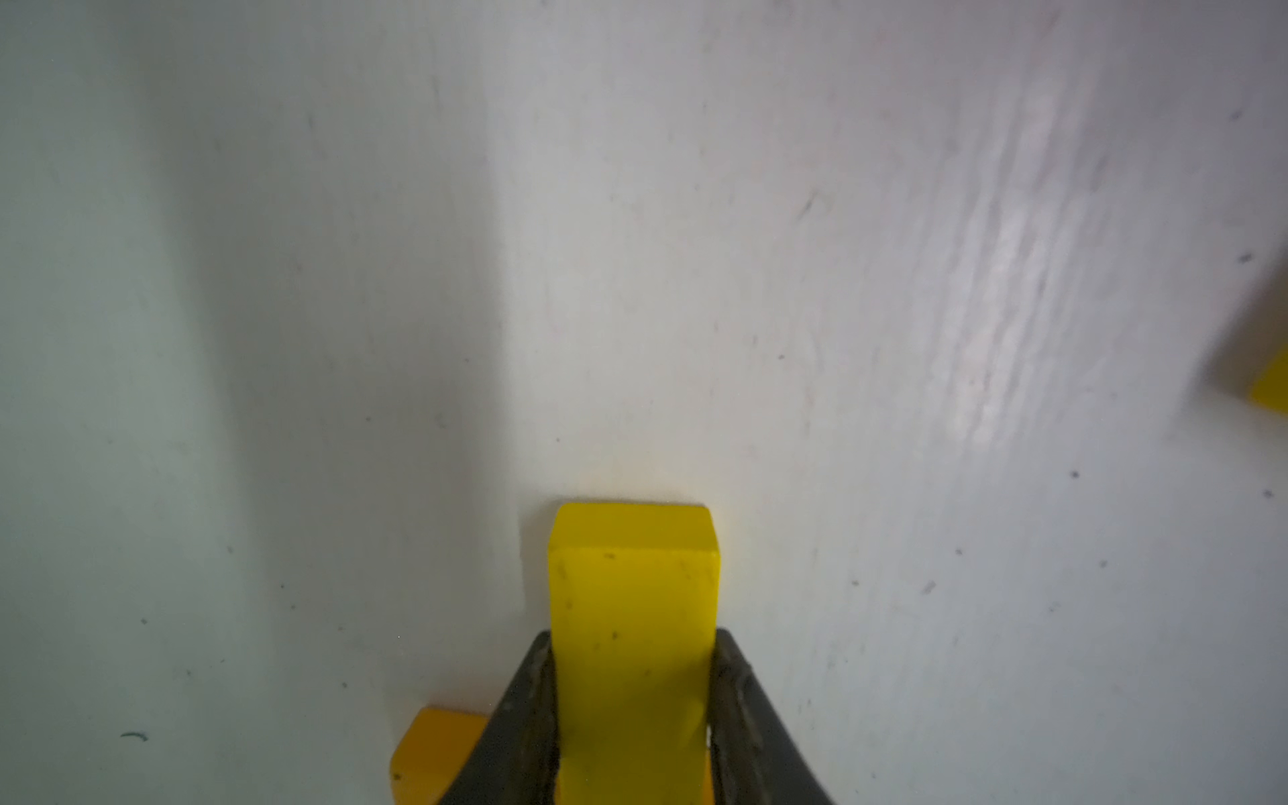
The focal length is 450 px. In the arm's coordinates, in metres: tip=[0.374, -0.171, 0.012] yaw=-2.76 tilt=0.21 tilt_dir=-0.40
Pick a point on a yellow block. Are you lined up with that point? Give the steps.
Yellow block: at (630, 592)
Where the gripper would land: (637, 652)
Error right in the picture ≈ 0.000 m
Error up in the picture ≈ 0.022 m
Picture right, in the arm's axes = (cos(yaw), sin(yaw)) = (cos(-2.76), sin(-2.76)) = (-0.928, -0.372)
Picture up, in the arm's axes = (-sin(yaw), cos(yaw)) = (0.372, -0.928)
Move = error right × picture right + error up × picture up = 0.000 × (-0.928, -0.372) + 0.022 × (0.372, -0.928) = (0.008, -0.020) m
Goal = tip + move = (0.374, -0.171) + (0.008, -0.020) = (0.382, -0.191) m
Length of the move = √(0.008² + (-0.020)²) = 0.022 m
Lined up (within 0.02 m)? 0.022 ≥ 0.02, so no
